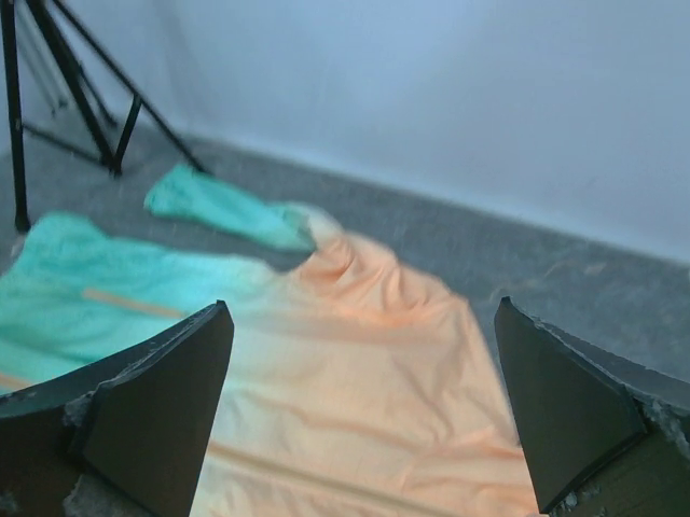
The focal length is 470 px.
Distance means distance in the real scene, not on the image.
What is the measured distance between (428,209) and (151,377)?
655 mm

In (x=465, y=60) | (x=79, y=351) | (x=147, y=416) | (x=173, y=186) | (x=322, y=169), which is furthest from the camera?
(x=322, y=169)

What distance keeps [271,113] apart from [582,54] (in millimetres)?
467

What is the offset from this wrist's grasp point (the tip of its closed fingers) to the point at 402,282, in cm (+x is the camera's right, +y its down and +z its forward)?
(6.8, 1.3, 43.7)

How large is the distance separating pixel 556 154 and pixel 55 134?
0.843 metres

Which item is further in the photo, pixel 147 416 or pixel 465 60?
pixel 465 60

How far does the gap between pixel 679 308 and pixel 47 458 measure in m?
0.723

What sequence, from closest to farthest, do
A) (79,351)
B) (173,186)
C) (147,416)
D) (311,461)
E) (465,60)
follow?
(147,416)
(311,461)
(79,351)
(465,60)
(173,186)

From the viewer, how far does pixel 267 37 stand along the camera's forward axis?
0.682 meters

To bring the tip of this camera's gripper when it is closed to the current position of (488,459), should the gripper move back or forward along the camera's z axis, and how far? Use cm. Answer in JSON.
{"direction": "forward", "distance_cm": 30.5}

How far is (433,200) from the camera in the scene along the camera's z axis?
73.3 cm

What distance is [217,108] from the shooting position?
80.9 centimetres

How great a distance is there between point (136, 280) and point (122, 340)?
0.096 meters

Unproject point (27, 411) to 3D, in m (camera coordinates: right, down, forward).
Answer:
(-0.045, 0.022, 0.067)

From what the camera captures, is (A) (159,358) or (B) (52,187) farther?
(B) (52,187)

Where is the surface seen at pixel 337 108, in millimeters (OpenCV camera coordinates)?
(-9, -231, 717)

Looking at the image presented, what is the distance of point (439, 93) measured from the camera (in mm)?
639

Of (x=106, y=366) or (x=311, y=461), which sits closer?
(x=106, y=366)

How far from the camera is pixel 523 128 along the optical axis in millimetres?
626

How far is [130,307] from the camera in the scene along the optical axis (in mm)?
592

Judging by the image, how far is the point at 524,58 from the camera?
1.859ft

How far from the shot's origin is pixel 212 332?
132mm

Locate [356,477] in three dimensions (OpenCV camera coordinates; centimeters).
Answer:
(1.2, 21.8, 46.0)

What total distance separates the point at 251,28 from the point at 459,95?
0.316 meters

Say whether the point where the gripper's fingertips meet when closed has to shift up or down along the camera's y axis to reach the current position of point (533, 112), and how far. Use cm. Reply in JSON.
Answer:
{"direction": "up", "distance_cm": 21.2}

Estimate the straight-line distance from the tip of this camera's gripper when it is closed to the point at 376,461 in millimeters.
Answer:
369

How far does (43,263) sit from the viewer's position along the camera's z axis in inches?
24.65
